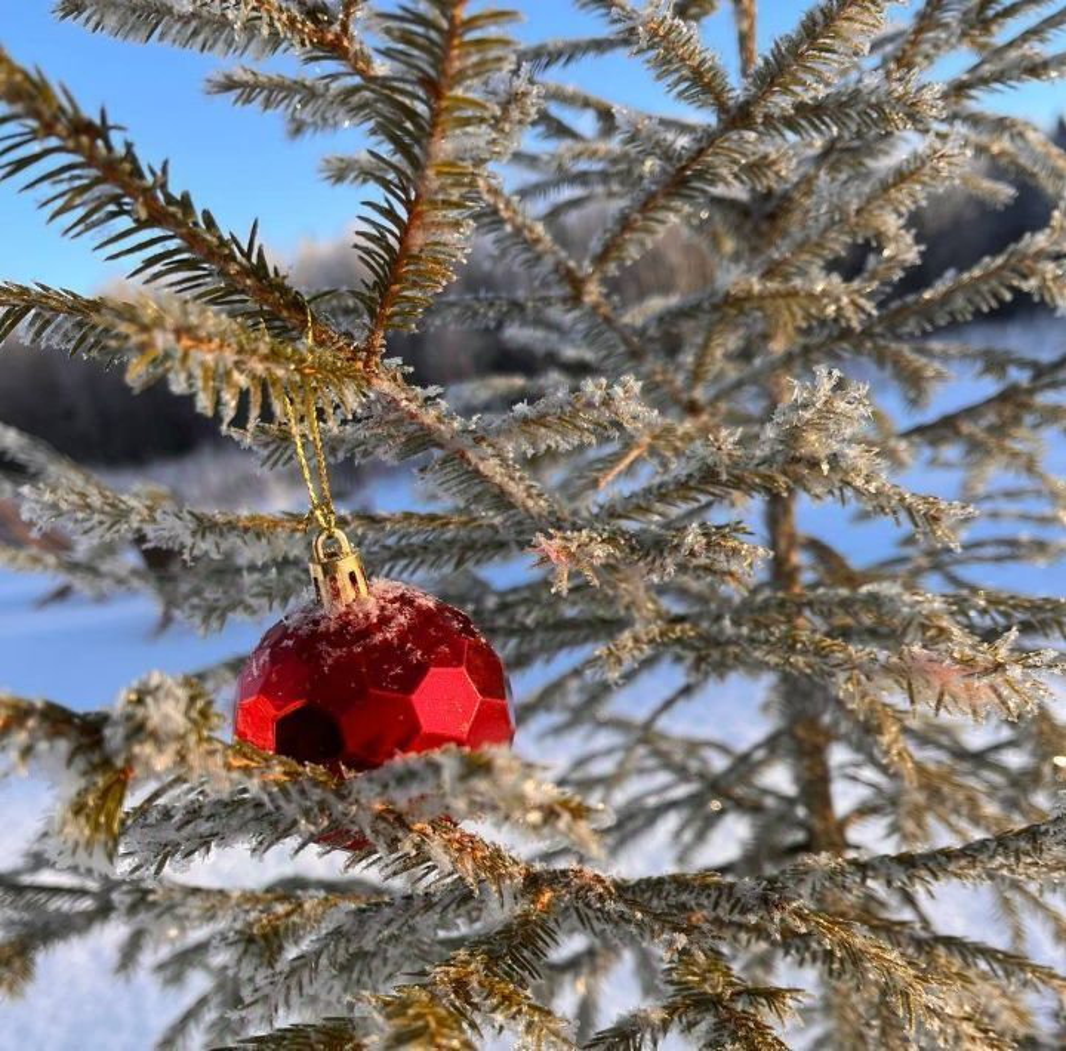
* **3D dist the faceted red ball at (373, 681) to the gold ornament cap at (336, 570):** 2.8 centimetres
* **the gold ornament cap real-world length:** 1.7 centimetres
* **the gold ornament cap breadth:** 1.1 centimetres
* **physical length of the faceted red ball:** 5.6 centimetres
